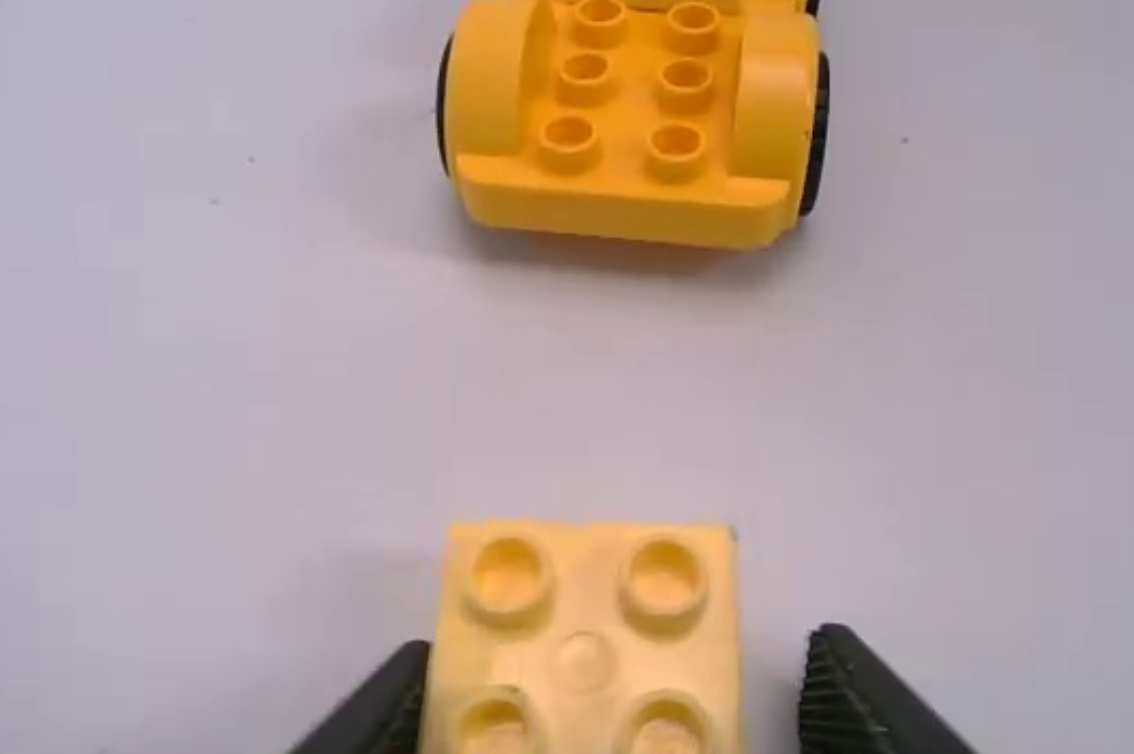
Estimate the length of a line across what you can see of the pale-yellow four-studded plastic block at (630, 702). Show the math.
Actual size ≈ 3.2 cm
Edge pixels: (425, 702), (742, 702)
Size in pixels = 742 - 425 = 317 px
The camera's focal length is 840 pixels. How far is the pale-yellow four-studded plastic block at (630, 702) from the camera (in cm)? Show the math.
Depth = focal length · actual size / size in pixels = 840 · 3.2 / 317 = 8.5 cm
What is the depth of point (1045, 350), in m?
0.132
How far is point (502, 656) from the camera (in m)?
0.086
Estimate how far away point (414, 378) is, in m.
0.131
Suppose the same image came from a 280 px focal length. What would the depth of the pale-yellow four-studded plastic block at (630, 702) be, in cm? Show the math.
Depth = focal length · actual size / size in pixels = 280 · 3.2 / 317 = 2.8 cm
